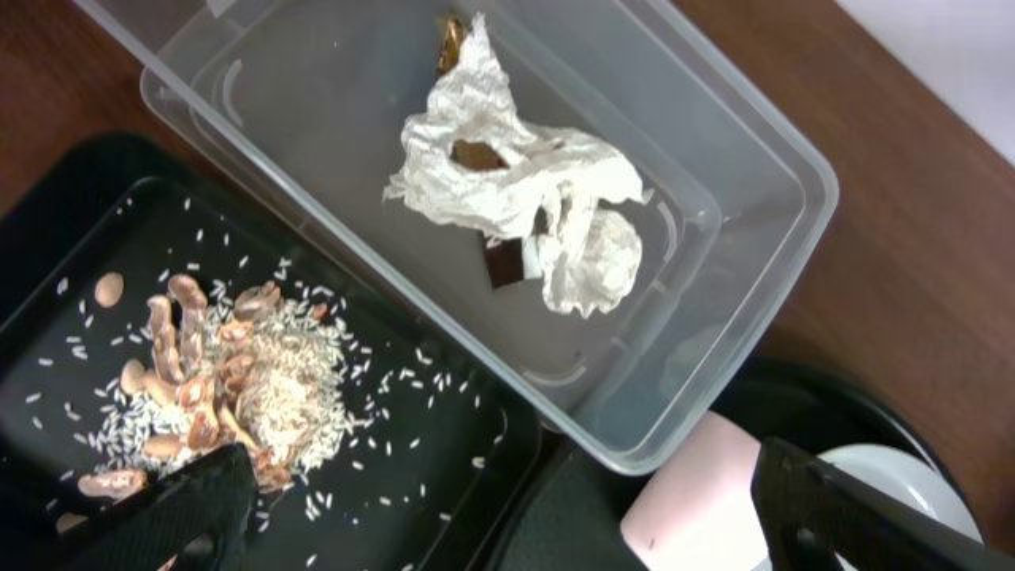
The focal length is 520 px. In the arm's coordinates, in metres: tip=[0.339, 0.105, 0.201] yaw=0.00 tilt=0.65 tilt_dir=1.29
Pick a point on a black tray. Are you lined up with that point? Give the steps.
Black tray: at (100, 222)
Spot straight below the gripper: (430, 401)
Error right in the image: about -0.179 m
Error up in the image: about 0.093 m
Image right, in the arm's axes = (cos(yaw), sin(yaw)) = (cos(0.00), sin(0.00)) = (1.000, 0.000)
Image up, in the arm's axes = (-sin(yaw), cos(yaw)) = (0.000, 1.000)
Move = error right * image right + error up * image up = -0.179 * (1.000, 0.000) + 0.093 * (0.000, 1.000) = (-0.179, 0.093) m
New position = tip + move = (0.339, 0.105) + (-0.179, 0.093) = (0.160, 0.198) m
Length of the move = sqrt((-0.179)^2 + 0.093^2) = 0.202 m
Lined up (within 0.02 m)? 0.202 >= 0.02, so no
